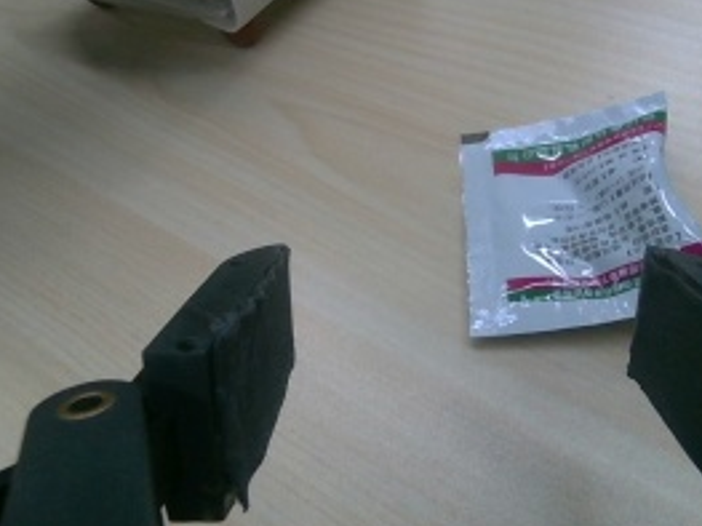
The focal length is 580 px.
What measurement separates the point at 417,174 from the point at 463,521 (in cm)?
11.1

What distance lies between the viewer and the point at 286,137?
21.9cm

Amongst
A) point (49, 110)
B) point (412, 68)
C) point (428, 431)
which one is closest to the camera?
point (428, 431)

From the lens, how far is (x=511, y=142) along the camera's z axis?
7.67 inches

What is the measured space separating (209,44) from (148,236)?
0.109 m

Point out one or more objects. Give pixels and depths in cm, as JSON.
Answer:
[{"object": "sachet", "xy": [572, 222], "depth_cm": 16.9}]

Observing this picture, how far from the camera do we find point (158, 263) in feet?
0.636

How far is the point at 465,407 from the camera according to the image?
14.9cm

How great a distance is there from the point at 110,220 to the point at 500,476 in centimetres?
15.3

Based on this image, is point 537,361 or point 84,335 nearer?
point 537,361

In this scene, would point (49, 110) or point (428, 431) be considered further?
point (49, 110)

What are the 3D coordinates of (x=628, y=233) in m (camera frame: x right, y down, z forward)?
(0.078, -0.008, 0.156)

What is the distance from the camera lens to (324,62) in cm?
24.3

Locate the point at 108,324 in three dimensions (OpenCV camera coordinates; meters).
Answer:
(-0.072, 0.018, 0.183)

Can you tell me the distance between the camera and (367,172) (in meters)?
0.202

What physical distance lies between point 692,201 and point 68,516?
183 mm

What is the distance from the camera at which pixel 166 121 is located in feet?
0.774

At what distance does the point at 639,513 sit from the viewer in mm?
128
